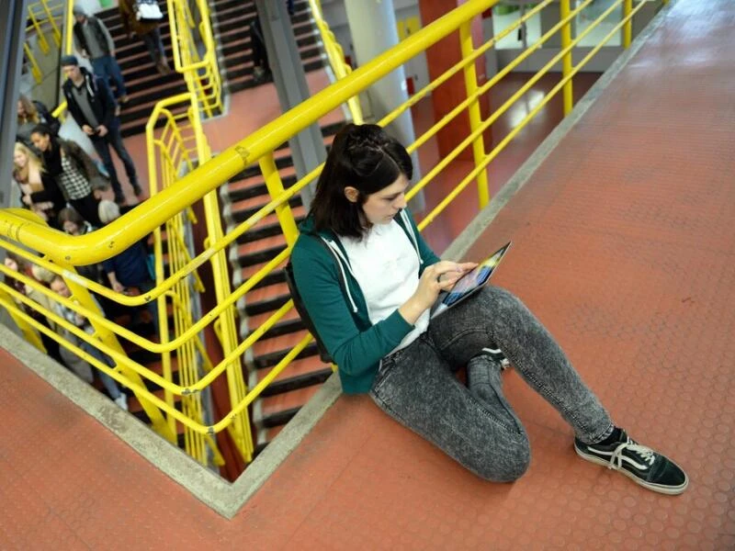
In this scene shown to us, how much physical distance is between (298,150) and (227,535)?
4.30 metres

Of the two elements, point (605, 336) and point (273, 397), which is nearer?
point (605, 336)

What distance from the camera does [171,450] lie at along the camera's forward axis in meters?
2.00

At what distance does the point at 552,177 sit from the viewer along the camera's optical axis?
9.93 feet

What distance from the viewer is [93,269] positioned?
172 inches

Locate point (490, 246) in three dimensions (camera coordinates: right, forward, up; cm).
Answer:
(59, 261, 14)

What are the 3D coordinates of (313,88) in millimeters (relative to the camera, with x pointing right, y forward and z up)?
(-766, 7789, 2665)

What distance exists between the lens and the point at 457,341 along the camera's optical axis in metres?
1.79

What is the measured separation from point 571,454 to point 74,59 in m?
5.46

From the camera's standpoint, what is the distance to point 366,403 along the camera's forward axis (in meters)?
1.99

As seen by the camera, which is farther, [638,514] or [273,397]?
[273,397]

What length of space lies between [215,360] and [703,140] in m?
4.83

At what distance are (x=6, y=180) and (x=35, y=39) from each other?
26.1 feet

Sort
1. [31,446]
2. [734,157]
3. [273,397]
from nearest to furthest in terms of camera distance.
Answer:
1. [31,446]
2. [734,157]
3. [273,397]

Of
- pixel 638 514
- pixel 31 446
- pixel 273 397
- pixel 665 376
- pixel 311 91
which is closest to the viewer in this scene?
pixel 638 514

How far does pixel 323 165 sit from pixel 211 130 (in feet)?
21.0

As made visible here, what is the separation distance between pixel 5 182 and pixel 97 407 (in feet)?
5.29

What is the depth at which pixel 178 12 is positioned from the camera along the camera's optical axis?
679 cm

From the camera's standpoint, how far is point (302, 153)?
545cm

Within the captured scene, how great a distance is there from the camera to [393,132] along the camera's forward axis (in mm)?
7789

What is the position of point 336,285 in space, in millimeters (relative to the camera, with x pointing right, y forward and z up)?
(-91, 1613, -28)

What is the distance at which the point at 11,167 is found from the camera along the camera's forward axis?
124 inches

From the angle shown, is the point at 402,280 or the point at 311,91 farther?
the point at 311,91
